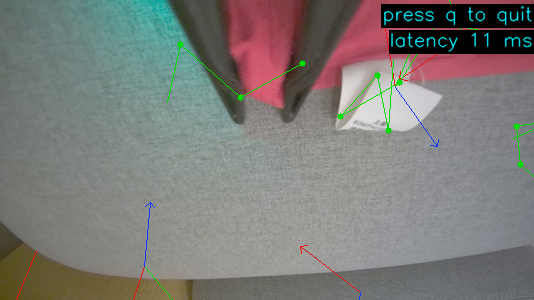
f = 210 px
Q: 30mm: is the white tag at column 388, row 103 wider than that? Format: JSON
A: {"result": true}
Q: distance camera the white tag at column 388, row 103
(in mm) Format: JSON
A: {"result_mm": 81}
